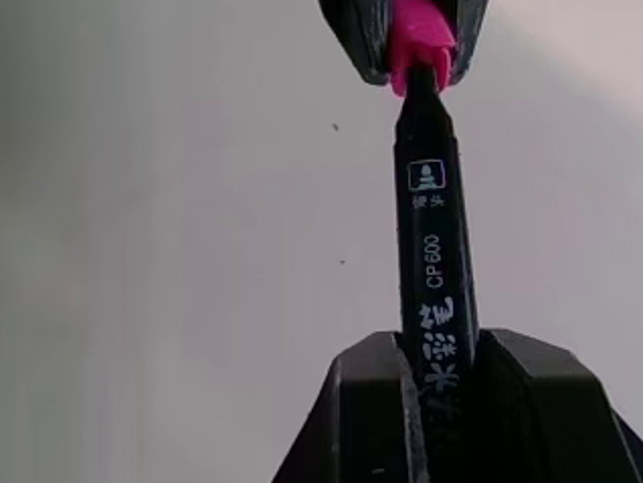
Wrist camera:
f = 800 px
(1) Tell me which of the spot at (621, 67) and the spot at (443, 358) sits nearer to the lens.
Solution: The spot at (443, 358) sits closer.
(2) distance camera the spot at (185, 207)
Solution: Depth: 22.1 cm.
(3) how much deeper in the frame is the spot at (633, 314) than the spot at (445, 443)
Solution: Looks like 13.9 cm.
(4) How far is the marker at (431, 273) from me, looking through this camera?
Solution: 9.6 cm, roughly.
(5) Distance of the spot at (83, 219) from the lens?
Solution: 21.4 cm.
